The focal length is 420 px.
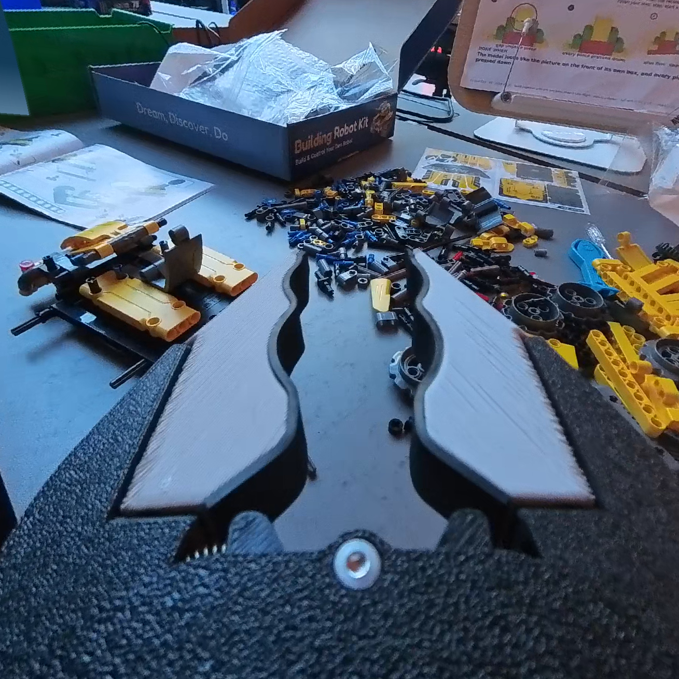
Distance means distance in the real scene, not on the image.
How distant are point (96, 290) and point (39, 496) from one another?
20.3 cm

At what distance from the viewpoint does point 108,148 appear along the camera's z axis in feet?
1.49

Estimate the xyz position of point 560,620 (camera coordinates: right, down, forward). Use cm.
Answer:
(2.5, 3.1, 4.9)

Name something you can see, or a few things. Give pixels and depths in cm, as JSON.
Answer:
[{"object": "half-built yellow model", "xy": [133, 284], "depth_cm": 24.9}]

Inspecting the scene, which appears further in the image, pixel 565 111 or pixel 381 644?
pixel 565 111

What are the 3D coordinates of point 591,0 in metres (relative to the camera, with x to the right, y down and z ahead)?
(0.284, -0.383, 0.416)

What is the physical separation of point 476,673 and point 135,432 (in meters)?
0.06

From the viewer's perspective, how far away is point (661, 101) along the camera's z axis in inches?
16.35

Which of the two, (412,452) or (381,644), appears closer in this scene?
(381,644)

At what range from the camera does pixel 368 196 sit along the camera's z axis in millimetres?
393

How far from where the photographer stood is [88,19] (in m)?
0.68

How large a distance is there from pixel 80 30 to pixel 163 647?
725 mm

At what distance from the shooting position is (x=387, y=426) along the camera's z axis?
22.0 cm

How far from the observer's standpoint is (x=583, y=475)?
67 mm

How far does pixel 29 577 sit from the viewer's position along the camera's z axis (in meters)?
0.06

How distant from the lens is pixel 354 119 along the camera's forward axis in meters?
0.46

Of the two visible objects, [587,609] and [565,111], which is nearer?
[587,609]

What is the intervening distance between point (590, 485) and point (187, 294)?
0.23 metres
